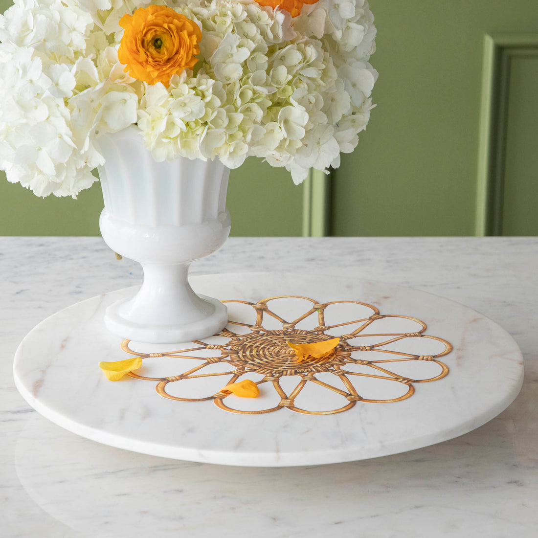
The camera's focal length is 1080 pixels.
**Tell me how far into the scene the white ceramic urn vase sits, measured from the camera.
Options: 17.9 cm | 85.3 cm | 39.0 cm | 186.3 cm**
85.3 cm

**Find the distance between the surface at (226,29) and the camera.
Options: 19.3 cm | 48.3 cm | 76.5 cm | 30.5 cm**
76.5 cm

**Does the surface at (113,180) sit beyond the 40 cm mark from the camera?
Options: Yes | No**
Yes

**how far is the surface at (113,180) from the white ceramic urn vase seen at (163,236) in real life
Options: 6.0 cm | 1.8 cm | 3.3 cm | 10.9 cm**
6.0 cm

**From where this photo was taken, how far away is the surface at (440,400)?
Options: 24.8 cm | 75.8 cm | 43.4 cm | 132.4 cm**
75.8 cm

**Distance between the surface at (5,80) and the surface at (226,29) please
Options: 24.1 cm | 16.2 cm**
16.2 cm

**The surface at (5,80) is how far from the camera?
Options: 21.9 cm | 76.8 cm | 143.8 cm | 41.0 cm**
76.8 cm

